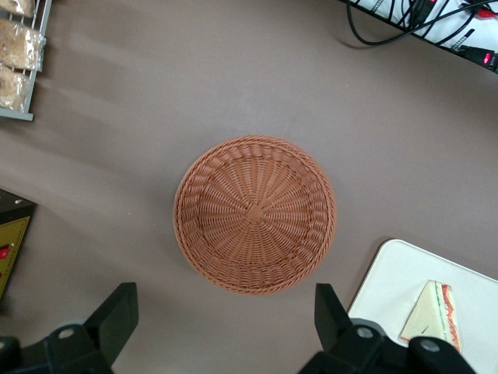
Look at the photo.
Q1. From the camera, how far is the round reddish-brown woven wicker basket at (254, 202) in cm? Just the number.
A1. 57.8

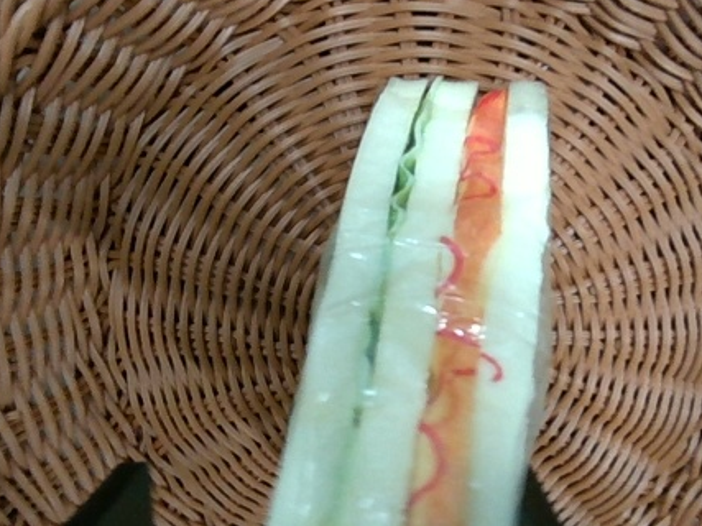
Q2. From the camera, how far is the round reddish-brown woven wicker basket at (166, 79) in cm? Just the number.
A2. 19.8

